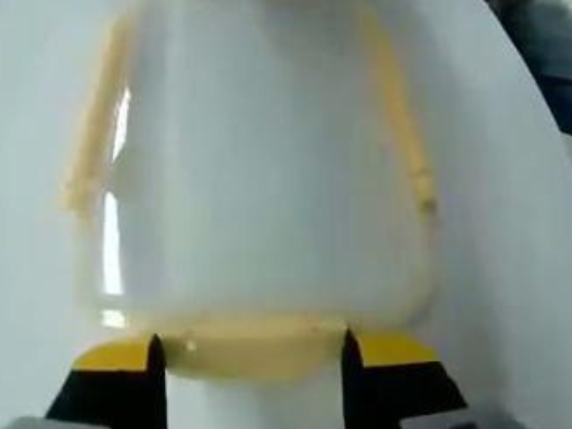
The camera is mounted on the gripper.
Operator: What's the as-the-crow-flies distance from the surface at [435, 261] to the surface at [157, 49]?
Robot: about 18.6cm
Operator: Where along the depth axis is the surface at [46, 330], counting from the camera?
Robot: about 14.5cm
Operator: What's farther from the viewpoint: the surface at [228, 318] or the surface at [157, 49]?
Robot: the surface at [157, 49]
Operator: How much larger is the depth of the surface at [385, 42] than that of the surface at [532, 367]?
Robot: about 4.2cm
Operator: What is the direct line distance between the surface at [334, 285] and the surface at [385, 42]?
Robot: about 13.9cm
